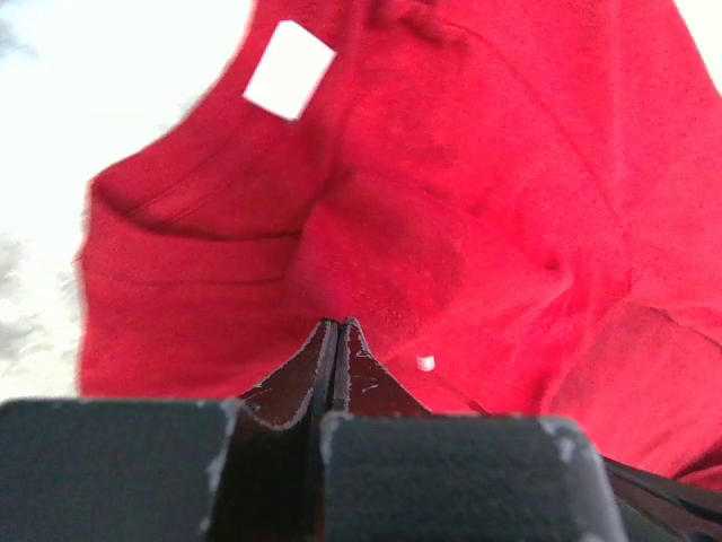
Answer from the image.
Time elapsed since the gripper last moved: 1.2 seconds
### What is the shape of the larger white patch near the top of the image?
It is roughly rectangular.

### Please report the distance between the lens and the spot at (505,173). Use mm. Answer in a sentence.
The range from the camera to the spot at (505,173) is 203 mm.

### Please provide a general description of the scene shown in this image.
A crumpled red fabric item, which appears to be a garment, lies on a pale surface with some grey patches. The dark jaws of a gripper extend into view from the bottom edge. A plain white patch is visible on the fabric near the top of the image.

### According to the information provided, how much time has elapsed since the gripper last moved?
The time elapsed since the gripper last moved is 1.2 seconds.

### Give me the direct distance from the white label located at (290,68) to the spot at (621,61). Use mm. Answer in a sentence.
Measured in 3D, the distance from the white label located at (290,68) to the spot at (621,61) is 151 mm.

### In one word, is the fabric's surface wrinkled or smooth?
Wrinkled

